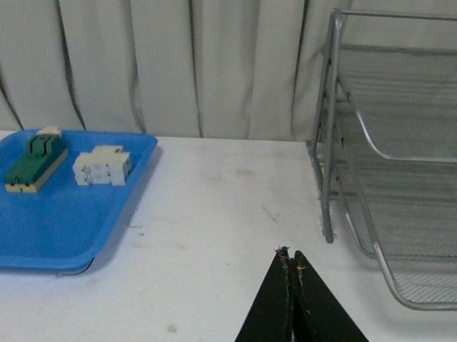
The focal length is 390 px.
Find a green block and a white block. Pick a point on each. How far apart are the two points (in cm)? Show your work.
Green block: pixel (36, 163), depth ≈ 59.0 cm
White block: pixel (103, 167), depth ≈ 58.6 cm
Difference across the image ≈ 10.4 cm
Depth difference = 59.0 - 58.6 = 0.4 cm
Total distance = √(difference across the image² + depth difference²) = √(10.4² + 0.4²) = 10.4 cm
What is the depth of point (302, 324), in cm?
7.8
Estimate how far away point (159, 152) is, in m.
0.70
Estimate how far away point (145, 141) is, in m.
0.68
